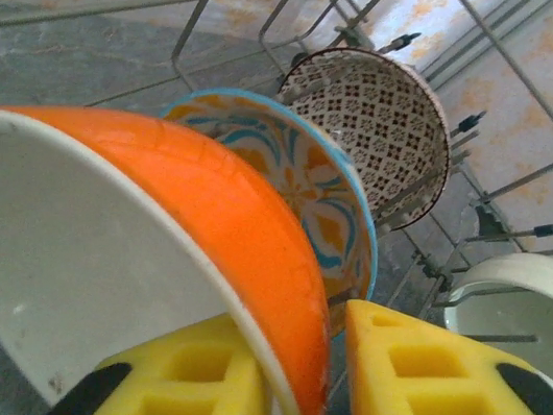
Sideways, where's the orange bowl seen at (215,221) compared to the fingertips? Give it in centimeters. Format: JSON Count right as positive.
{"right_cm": -1.6}
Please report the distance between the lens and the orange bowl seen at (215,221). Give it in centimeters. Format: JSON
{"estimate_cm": 6.5}
